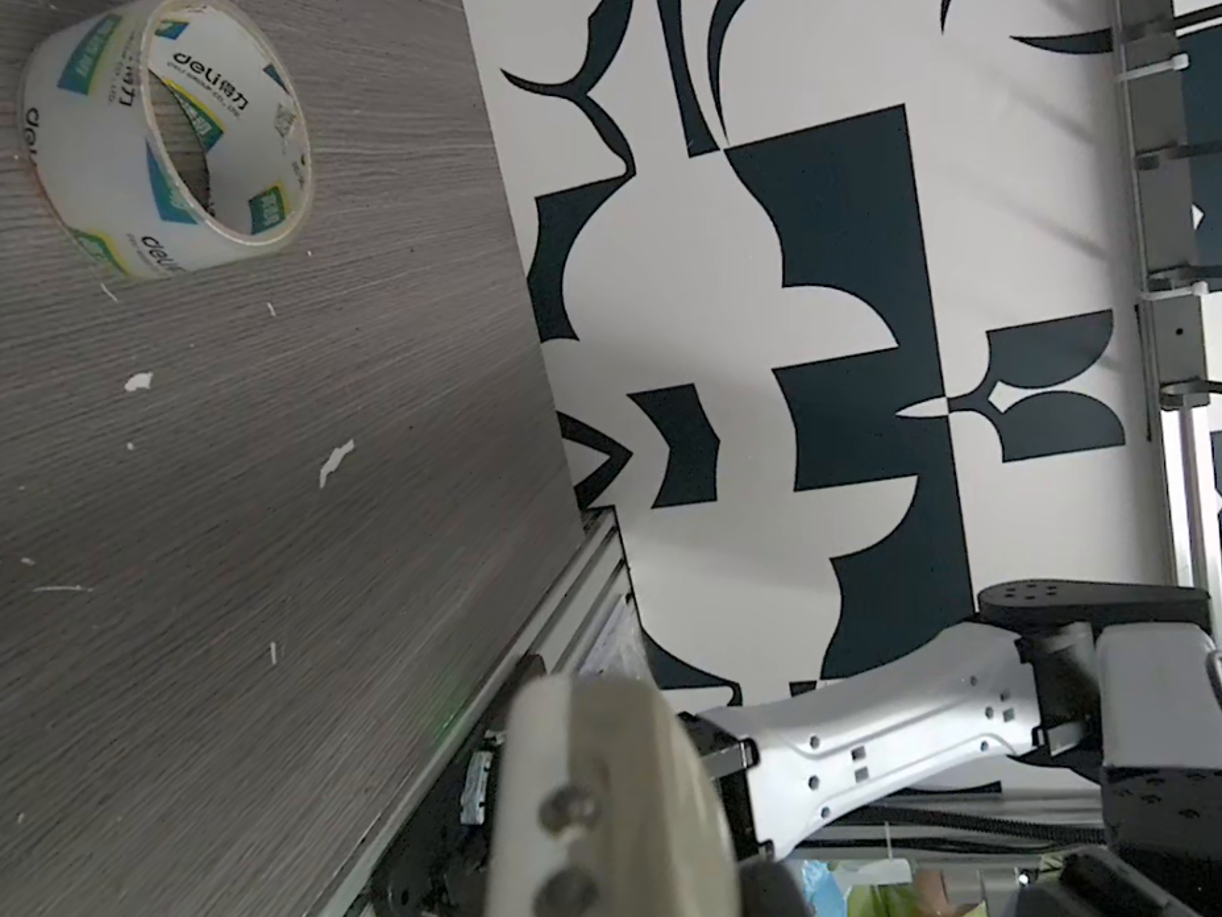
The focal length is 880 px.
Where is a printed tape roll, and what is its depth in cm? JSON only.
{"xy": [113, 111], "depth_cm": 27.5}
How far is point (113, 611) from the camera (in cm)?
29.3
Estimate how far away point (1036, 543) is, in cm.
69.3
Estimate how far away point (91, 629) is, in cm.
28.4
